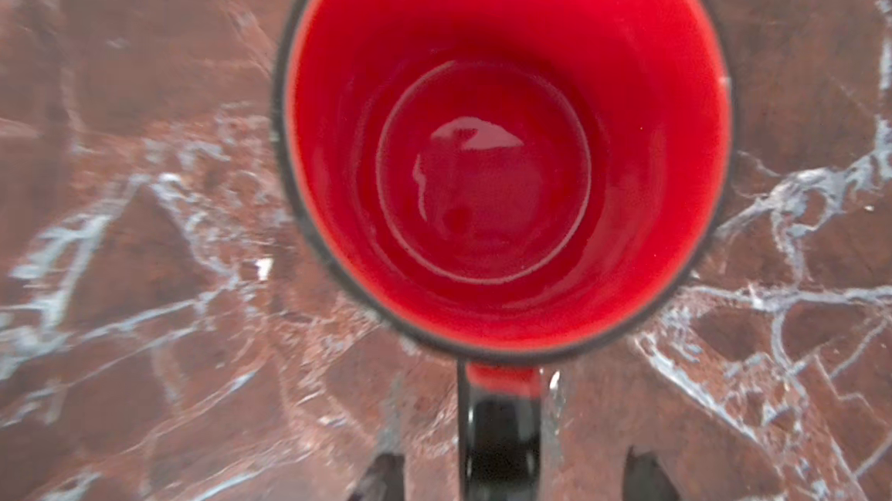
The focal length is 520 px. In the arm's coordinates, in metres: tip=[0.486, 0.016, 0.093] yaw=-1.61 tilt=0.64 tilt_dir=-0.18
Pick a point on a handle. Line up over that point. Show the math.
Handle: pixel (498, 391)
Going straight down, the gripper lands at: (499, 471)
Error right in the picture ≈ 0.000 m
Error up in the picture ≈ 0.014 m
Picture right, in the arm's axes = (cos(yaw), sin(yaw)) = (cos(-1.61), sin(-1.61)) = (-0.039, -0.999)
Picture up, in the arm's axes = (-sin(yaw), cos(yaw)) = (0.999, -0.039)
Move = error right · picture right + error up · picture up = 0.000 · (-0.039, -0.999) + 0.014 · (0.999, -0.039) = (0.014, -0.001) m
Goal = tip + move = (0.486, 0.016) + (0.014, -0.001) = (0.500, 0.015) m
Length of the move = √(0.014² + (-0.001)²) = 0.014 m
Lined up already (within 0.02 m)? 0.014 < 0.02, so yes
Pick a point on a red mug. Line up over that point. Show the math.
Red mug: pixel (503, 86)
Going straight down, the gripper lands at: (499, 471)
Error right in the picture ≈ 0.008 m
Error up in the picture ≈ 0.091 m
Picture right, in the arm's axes = (cos(yaw), sin(yaw)) = (cos(-1.61), sin(-1.61)) = (-0.039, -0.999)
Picture up, in the arm's axes = (-sin(yaw), cos(yaw)) = (0.999, -0.039)
Move = error right · picture right + error up · picture up = 0.008 · (-0.039, -0.999) + 0.091 · (0.999, -0.039) = (0.091, -0.012) m
Goal = tip + move = (0.486, 0.016) + (0.091, -0.012) = (0.577, 0.004) m
Length of the move = √(0.091² + (-0.012)²) = 0.092 m
Lined up already (within 0.02 m)? 0.092 ≥ 0.02, so no
